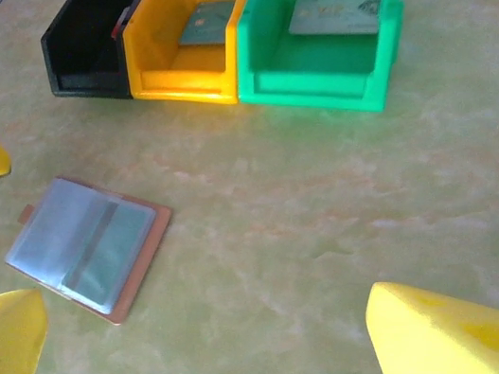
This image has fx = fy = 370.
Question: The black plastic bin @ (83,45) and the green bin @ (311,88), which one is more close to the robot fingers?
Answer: The green bin

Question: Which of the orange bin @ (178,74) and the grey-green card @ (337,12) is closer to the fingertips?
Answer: The orange bin

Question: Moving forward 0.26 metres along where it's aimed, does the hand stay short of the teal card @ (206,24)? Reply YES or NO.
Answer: YES

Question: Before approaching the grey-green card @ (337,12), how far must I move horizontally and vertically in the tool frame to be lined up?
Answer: 0.137 metres right and 0.052 metres up

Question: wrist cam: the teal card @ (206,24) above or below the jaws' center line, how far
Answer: 0.036 metres up

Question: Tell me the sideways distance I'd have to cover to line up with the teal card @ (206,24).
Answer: 0.006 metres right

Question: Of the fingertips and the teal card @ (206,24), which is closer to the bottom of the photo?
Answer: The fingertips

